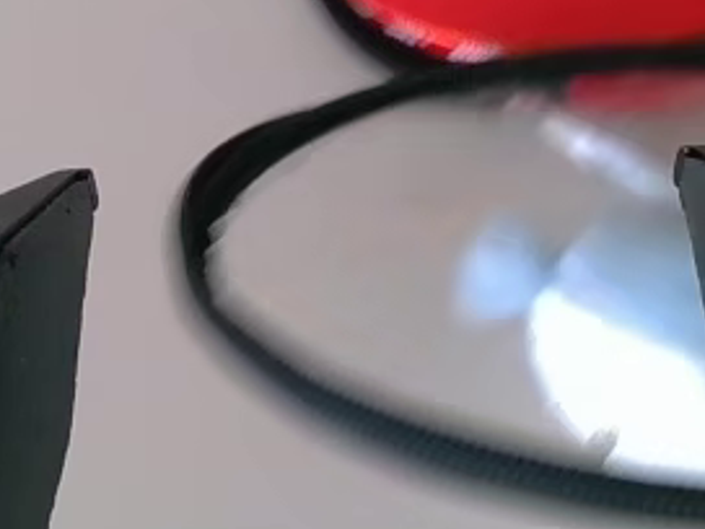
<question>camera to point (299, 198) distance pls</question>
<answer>About 32.0 cm</answer>
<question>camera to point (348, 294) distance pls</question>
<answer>About 30.0 cm</answer>
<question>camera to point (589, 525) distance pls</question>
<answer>About 25.6 cm</answer>
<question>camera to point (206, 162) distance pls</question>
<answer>About 33.3 cm</answer>
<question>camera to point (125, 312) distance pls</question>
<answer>About 31.3 cm</answer>
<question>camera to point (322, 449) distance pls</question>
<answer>About 27.9 cm</answer>
